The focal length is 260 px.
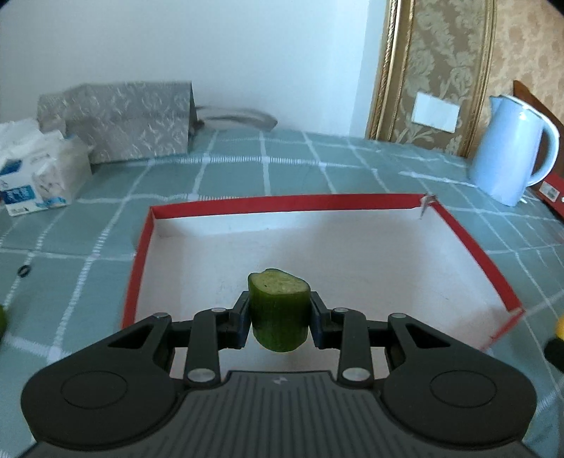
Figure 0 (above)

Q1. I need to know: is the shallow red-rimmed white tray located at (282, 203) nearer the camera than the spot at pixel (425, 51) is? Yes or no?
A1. Yes.

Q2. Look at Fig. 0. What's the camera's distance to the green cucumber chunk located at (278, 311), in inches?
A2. 4.8

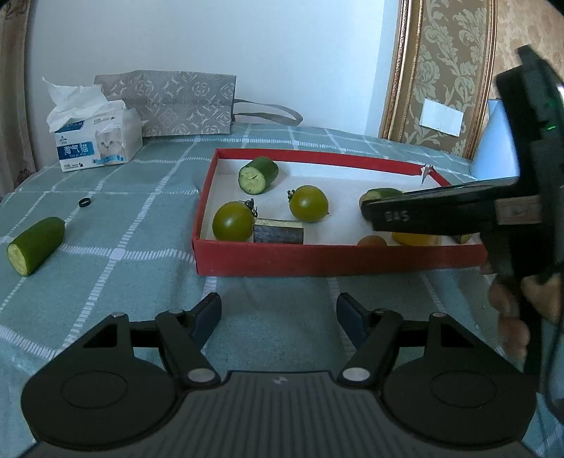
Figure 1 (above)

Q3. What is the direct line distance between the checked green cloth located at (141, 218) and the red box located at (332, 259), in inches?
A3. 7.2

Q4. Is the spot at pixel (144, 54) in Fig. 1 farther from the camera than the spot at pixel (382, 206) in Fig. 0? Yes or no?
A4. Yes.

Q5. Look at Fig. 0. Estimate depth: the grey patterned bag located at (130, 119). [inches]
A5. 13.2

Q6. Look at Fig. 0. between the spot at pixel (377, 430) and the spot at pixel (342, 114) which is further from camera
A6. spot at pixel (342, 114)

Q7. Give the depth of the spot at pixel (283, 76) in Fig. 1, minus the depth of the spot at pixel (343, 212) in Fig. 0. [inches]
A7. 15.5

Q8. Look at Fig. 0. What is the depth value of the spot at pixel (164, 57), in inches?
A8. 20.1

